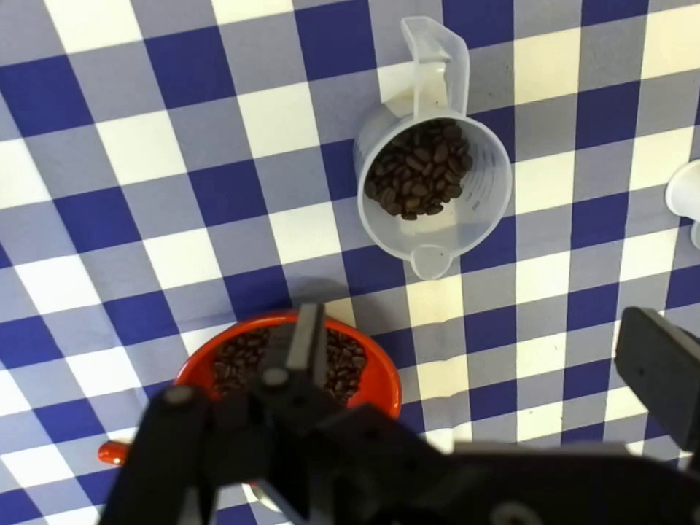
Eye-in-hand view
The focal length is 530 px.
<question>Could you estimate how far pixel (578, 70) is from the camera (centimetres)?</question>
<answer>35 cm</answer>
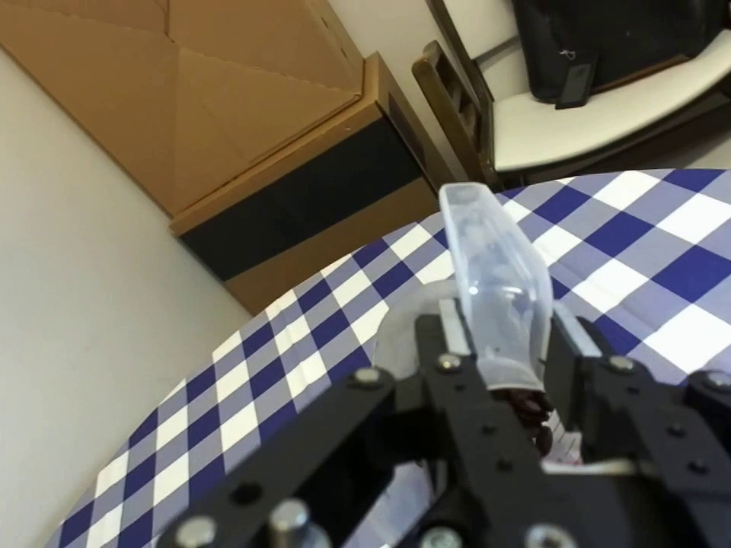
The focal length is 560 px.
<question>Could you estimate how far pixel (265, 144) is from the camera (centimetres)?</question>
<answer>116 cm</answer>
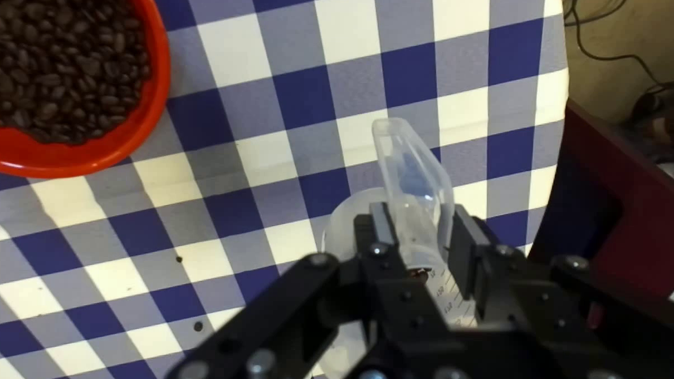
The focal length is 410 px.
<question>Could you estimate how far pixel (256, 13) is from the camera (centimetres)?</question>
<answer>28 cm</answer>
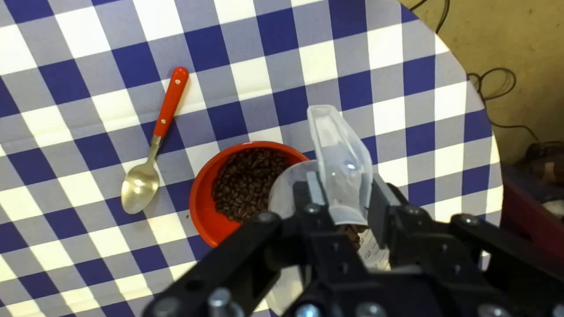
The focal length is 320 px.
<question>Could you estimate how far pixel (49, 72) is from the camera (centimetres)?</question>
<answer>36 cm</answer>
